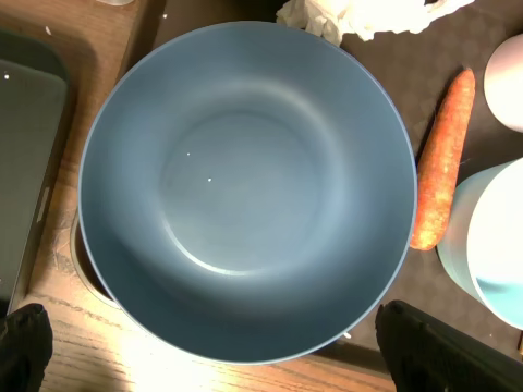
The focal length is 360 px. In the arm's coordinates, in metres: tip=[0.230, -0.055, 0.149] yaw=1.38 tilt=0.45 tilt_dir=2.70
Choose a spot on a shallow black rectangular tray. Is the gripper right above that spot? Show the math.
Shallow black rectangular tray: at (16, 120)
Where the gripper would land: (185, 239)
Error right in the image: about -0.113 m
Error up in the image: about 0.081 m
Image right, in the arm's axes = (cos(yaw), sin(yaw)) = (cos(1.38), sin(1.38)) = (0.190, 0.982)
Image up, in the arm's axes = (-sin(yaw), cos(yaw)) = (-0.982, 0.190)
Move = error right * image right + error up * image up = -0.113 * (0.190, 0.982) + 0.081 * (-0.982, 0.190) = (-0.101, -0.096) m
Goal = tip + move = (0.230, -0.055) + (-0.101, -0.096) = (0.129, -0.151) m
Distance to move = sqrt((-0.101)^2 + (-0.096)^2) = 0.139 m
Lined up (within 0.02 m)? 0.139 >= 0.02, so no
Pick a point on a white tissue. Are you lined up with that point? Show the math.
White tissue: at (331, 17)
Where the gripper would land: (185, 239)
Error right in the image: about 0.096 m
Error up in the image: about 0.150 m
Image right, in the arm's axes = (cos(yaw), sin(yaw)) = (cos(1.38), sin(1.38)) = (0.190, 0.982)
Image up, in the arm's axes = (-sin(yaw), cos(yaw)) = (-0.982, 0.190)
Move = error right * image right + error up * image up = 0.096 * (0.190, 0.982) + 0.150 * (-0.982, 0.190) = (-0.129, 0.123) m
Goal = tip + move = (0.230, -0.055) + (-0.129, 0.123) = (0.101, 0.068) m
Distance to move = sqrt((-0.129)^2 + 0.123^2) = 0.178 m
Lined up (within 0.02 m)? 0.178 >= 0.02, so no
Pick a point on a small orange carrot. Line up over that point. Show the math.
Small orange carrot: at (438, 169)
Where the gripper would land: (185, 239)
Error right in the image: about 0.175 m
Error up in the image: about 0.050 m
Image right, in the arm's axes = (cos(yaw), sin(yaw)) = (cos(1.38), sin(1.38)) = (0.190, 0.982)
Image up, in the arm's axes = (-sin(yaw), cos(yaw)) = (-0.982, 0.190)
Move = error right * image right + error up * image up = 0.175 * (0.190, 0.982) + 0.050 * (-0.982, 0.190) = (-0.016, 0.181) m
Goal = tip + move = (0.230, -0.055) + (-0.016, 0.181) = (0.214, 0.126) m
Distance to move = sqrt((-0.016)^2 + 0.181^2) = 0.182 m
Already lined up (within 0.02 m)? 0.182 >= 0.02, so no
